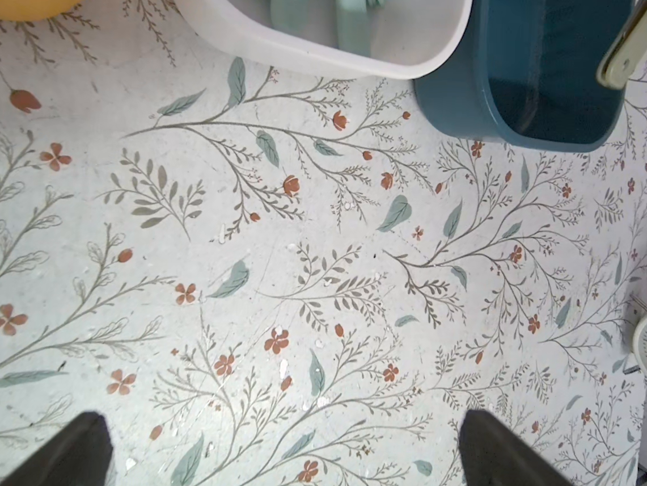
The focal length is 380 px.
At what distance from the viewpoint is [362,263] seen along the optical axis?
10.76 inches

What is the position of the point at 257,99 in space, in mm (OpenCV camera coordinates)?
(-40, -79, 218)

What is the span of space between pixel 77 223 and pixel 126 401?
0.308ft

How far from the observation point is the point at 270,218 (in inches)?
9.17

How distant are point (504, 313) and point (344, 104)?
23.3 centimetres

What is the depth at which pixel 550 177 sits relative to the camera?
0.367 m

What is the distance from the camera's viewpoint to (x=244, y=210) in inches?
8.82

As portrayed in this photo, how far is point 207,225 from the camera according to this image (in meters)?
0.214

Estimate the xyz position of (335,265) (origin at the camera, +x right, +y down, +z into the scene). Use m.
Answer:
(0.007, 0.014, 0.262)

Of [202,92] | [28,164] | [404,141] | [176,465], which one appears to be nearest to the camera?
[28,164]

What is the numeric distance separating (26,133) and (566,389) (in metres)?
0.508

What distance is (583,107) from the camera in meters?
0.332

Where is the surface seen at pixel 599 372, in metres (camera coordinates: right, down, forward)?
(0.305, 0.133, 0.460)

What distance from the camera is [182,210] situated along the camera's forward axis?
0.206 meters

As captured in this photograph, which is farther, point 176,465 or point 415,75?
point 176,465

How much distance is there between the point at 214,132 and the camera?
20.8 centimetres

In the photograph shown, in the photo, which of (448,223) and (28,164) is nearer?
(28,164)

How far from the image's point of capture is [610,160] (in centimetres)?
41.7

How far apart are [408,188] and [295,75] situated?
0.114m

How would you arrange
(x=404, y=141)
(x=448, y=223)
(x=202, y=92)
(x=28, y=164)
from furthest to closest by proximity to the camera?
(x=448, y=223) > (x=404, y=141) > (x=202, y=92) > (x=28, y=164)

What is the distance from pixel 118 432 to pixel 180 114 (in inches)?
6.49

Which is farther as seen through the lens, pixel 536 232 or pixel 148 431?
pixel 536 232

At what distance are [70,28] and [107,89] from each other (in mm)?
29
